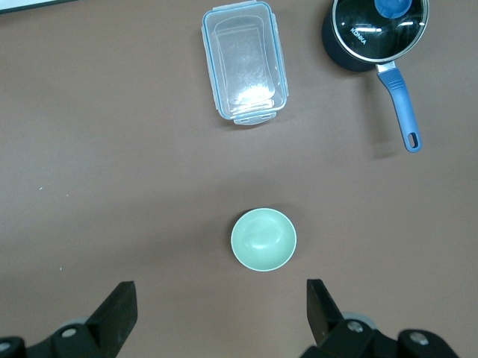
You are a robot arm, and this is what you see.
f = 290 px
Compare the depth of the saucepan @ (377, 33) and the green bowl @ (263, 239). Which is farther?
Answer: The green bowl
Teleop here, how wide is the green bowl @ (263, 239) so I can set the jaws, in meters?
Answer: 0.138m
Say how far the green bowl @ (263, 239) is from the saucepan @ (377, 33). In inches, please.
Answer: 17.9in
